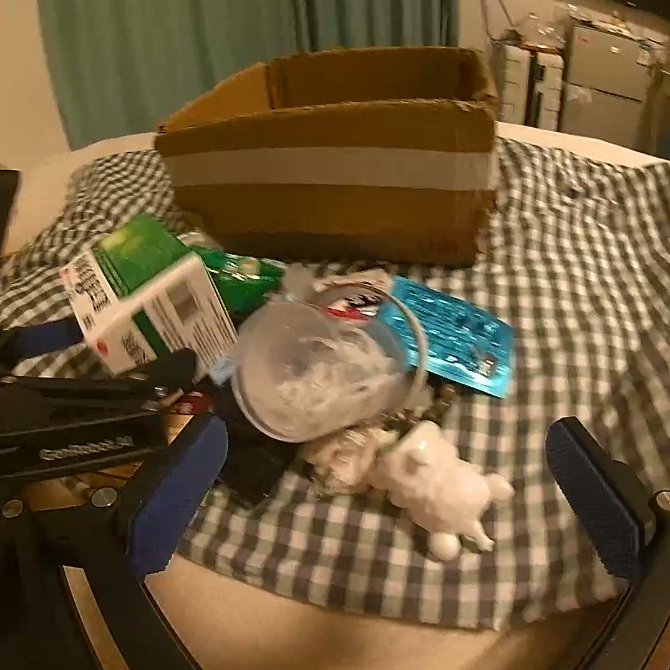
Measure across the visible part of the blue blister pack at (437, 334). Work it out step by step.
True size ≈ 9.8 cm
Opposite edges: (378, 311), (511, 364)
Apparent size = √((511 − 378)² + (364 − 311)²) = 143 px
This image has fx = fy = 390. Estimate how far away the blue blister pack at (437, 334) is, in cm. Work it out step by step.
Distance = focal length × true size ÷ apparent size = 390 × 9.8 ÷ 143 = 26.7 cm
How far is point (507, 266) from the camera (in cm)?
32.4
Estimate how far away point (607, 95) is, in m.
1.342
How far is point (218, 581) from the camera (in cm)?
15.7
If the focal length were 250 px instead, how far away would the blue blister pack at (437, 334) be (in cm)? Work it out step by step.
Distance = focal length × true size ÷ apparent size = 250 × 9.8 ÷ 143 = 17.1 cm
